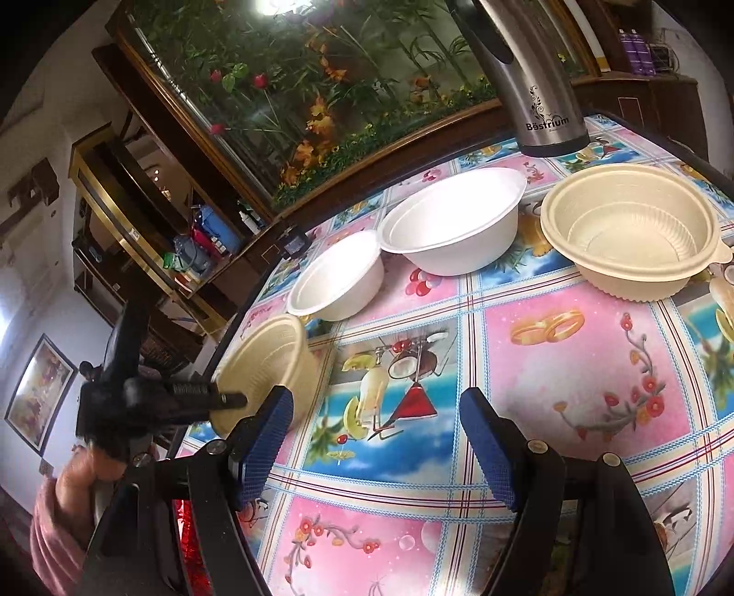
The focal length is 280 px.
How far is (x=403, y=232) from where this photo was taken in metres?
0.29

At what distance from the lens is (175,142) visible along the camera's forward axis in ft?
3.69

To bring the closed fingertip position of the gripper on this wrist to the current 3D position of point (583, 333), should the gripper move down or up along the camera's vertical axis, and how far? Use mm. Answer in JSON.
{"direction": "up", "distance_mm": 25}

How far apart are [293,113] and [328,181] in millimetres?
392

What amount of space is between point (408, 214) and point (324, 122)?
1.07m

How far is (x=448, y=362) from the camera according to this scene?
0.635 feet

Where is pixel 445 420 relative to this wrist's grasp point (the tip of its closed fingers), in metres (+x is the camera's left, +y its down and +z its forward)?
(-0.043, 0.030, 0.036)

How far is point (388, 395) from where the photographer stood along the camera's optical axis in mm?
205

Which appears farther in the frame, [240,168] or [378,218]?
[240,168]

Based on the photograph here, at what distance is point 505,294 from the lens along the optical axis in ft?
0.66

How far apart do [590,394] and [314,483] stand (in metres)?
0.20

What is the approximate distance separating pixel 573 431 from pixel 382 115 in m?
1.30

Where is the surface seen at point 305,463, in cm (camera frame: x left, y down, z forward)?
(5.5, 12.0, 20.0)

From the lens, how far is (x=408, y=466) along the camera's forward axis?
0.16 meters

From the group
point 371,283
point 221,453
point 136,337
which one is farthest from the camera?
point 371,283

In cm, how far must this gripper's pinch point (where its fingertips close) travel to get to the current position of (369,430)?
7.8

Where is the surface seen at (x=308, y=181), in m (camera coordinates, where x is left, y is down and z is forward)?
(0.331, -0.665, 1.264)

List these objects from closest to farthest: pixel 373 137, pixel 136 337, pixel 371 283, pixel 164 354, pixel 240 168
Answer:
pixel 136 337
pixel 371 283
pixel 373 137
pixel 240 168
pixel 164 354

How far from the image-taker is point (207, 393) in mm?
191

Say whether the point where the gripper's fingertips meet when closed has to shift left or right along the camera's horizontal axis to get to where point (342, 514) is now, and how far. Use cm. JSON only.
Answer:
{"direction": "left", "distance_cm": 2.2}

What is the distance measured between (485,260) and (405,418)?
139mm

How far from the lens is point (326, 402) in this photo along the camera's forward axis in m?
0.23

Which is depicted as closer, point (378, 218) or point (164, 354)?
point (378, 218)

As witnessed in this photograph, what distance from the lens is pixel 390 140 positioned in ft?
3.51

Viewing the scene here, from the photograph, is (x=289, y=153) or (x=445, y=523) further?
(x=289, y=153)

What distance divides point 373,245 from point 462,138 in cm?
97.3

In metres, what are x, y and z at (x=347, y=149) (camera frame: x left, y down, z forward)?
(0.128, -0.771, 1.146)
